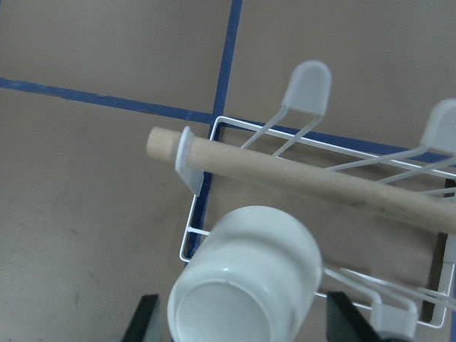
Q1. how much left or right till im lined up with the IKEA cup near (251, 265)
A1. The side-to-side move that centers the gripper on the IKEA cup near (251, 265) is 0.005 metres to the right.

